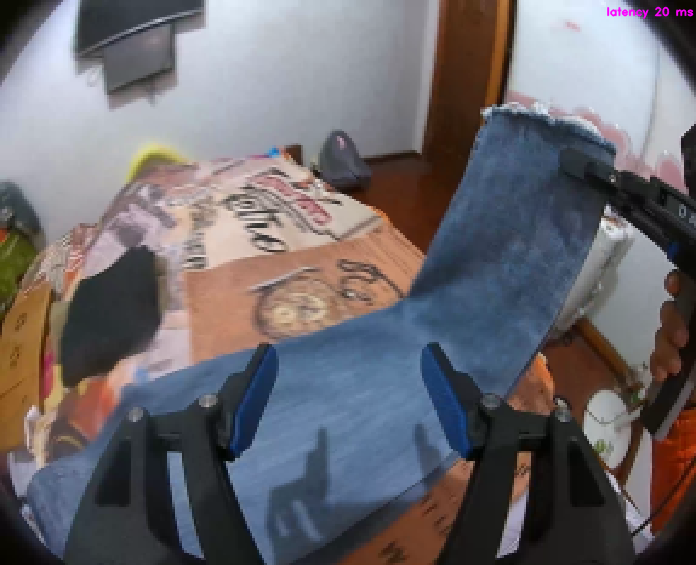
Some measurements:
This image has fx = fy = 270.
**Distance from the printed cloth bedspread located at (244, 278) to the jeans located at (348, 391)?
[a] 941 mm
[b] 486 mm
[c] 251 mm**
c

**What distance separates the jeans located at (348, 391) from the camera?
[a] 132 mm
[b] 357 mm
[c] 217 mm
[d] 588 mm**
c

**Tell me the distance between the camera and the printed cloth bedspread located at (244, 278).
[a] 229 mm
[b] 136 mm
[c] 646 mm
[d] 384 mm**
d

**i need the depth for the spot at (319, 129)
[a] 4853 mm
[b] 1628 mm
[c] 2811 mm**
b

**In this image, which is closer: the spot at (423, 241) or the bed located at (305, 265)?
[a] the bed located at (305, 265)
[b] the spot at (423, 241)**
a

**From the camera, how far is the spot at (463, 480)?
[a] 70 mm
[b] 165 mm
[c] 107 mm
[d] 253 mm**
b

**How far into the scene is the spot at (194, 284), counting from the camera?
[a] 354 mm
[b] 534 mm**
a

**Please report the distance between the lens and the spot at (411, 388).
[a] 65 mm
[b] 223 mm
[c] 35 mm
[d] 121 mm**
b

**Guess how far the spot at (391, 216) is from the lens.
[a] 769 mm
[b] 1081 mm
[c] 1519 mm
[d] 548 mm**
c

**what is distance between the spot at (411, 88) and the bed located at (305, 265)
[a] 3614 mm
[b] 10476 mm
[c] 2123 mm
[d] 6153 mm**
c

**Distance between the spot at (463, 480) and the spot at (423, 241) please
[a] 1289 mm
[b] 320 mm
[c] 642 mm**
a

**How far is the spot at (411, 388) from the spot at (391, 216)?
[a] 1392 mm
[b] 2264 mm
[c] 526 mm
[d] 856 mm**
a

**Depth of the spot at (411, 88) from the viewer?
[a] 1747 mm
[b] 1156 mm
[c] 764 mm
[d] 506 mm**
a

